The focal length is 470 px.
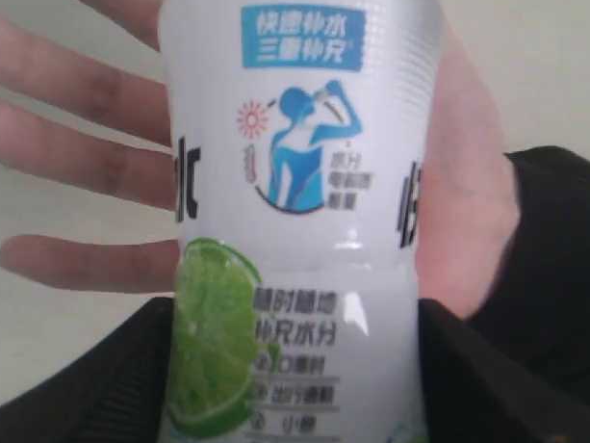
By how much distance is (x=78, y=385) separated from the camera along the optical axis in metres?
0.075

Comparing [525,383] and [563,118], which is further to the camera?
[563,118]

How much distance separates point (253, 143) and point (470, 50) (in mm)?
244

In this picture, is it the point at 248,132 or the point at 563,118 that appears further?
the point at 563,118

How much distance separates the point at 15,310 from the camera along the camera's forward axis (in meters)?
0.277

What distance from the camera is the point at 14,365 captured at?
0.911 ft

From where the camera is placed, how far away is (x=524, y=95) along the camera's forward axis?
0.922 ft

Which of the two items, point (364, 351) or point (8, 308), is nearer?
point (364, 351)

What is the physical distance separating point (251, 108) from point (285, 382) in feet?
0.155

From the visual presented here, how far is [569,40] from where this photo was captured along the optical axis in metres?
0.283

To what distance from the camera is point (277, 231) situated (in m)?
0.083

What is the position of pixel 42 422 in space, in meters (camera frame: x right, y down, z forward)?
(-0.034, 0.027, 0.066)

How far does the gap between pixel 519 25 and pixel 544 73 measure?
33 mm

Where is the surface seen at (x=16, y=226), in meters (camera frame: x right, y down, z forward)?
(-0.161, 0.003, 0.277)

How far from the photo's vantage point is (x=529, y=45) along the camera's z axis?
0.926ft

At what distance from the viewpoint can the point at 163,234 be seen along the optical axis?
27.6 centimetres

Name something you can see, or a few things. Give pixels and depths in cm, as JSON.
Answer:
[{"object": "bottle", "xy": [294, 231], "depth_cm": 8.3}]

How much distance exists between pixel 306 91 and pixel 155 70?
0.225 meters
